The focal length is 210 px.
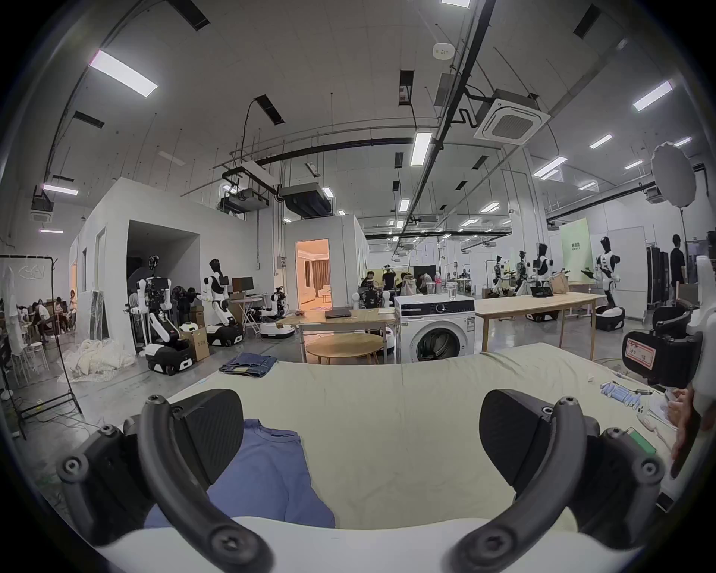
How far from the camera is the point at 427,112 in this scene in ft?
13.132

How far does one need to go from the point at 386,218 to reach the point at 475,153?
4.456 m

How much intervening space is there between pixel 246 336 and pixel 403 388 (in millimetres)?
4034

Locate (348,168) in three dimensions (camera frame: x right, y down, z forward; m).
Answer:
(-0.357, -4.359, 7.053)

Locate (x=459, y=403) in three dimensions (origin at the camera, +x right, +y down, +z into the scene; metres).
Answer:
(0.360, 0.414, 0.634)

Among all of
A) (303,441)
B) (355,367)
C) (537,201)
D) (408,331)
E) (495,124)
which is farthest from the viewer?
(537,201)

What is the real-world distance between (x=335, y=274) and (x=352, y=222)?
67.73 inches

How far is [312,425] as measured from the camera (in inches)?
23.00

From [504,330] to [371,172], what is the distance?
6.941m

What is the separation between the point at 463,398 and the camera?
66.0 cm

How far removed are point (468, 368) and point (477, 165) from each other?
8.468 m

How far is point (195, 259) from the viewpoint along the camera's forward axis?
397.0 centimetres

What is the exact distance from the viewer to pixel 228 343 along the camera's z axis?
3.122 meters

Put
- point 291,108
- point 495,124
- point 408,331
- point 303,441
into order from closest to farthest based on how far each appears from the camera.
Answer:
point 303,441, point 408,331, point 495,124, point 291,108

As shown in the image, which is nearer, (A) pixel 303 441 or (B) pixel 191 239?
(A) pixel 303 441

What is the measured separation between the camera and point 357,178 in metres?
7.761

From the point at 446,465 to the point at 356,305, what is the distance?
102.86 inches

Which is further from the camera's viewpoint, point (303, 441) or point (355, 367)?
point (355, 367)

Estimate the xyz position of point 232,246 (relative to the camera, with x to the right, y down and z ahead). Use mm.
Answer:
(-3414, -1118, 5054)

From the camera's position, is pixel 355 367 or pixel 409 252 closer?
pixel 355 367

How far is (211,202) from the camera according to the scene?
491.6cm

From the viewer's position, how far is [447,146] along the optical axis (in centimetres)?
549.0

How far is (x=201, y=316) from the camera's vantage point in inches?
152.37
